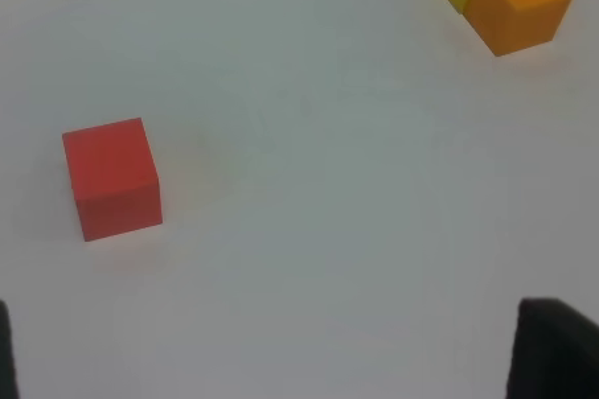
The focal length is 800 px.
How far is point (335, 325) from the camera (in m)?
0.381
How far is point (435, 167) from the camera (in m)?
0.437
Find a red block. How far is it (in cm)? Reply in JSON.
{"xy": [110, 157], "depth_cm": 38.7}
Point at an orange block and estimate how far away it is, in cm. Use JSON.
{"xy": [519, 5], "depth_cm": 45.4}
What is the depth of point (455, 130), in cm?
45.3
